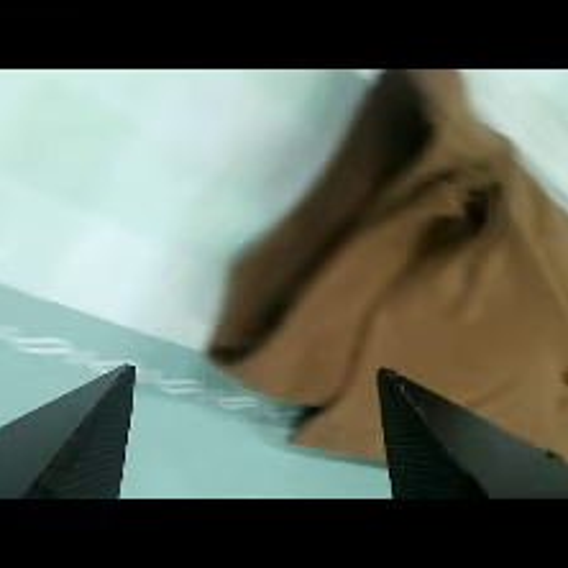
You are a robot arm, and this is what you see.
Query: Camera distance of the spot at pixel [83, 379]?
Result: The depth is 26.2 centimeters.
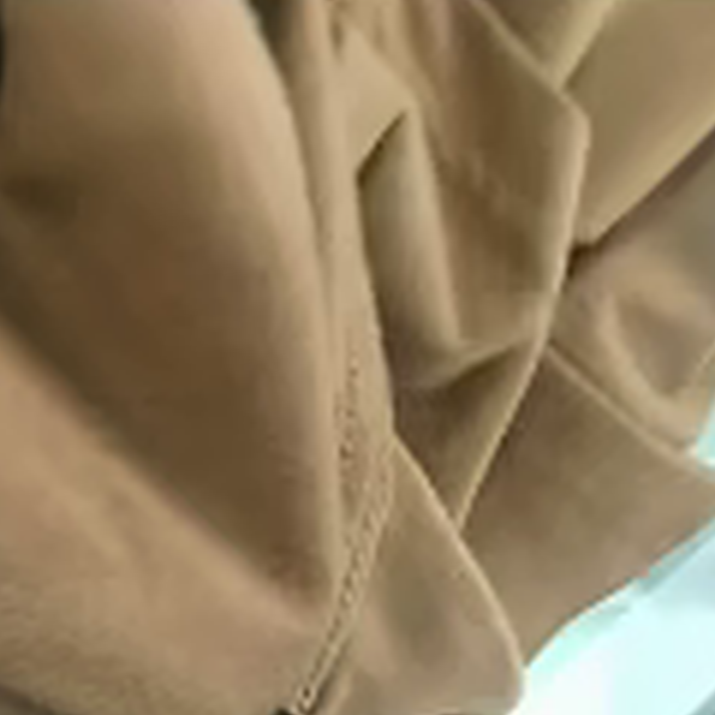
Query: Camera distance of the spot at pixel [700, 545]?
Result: The depth is 39.5 centimeters.
